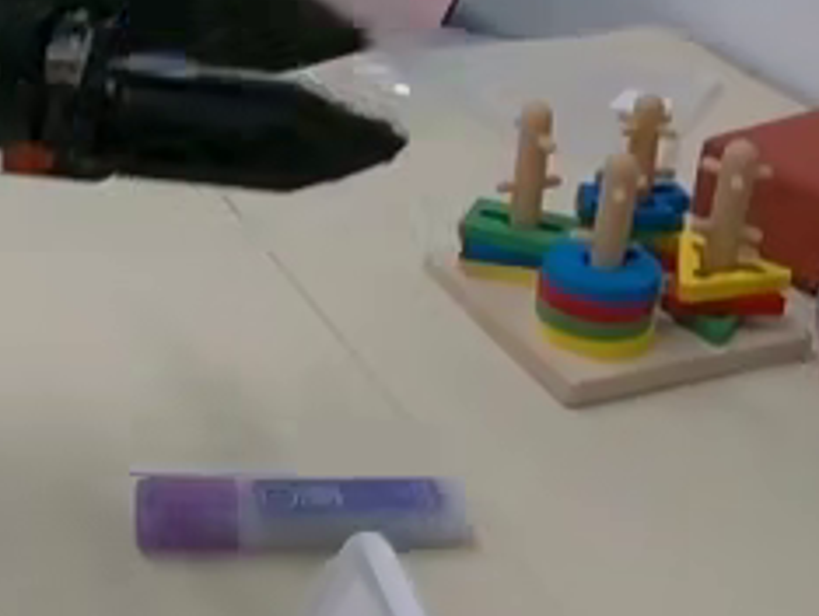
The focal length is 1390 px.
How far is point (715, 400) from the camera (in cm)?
56.4
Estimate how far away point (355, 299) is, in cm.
63.0
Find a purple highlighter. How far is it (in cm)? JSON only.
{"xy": [183, 512], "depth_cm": 46.3}
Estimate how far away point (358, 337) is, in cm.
60.0
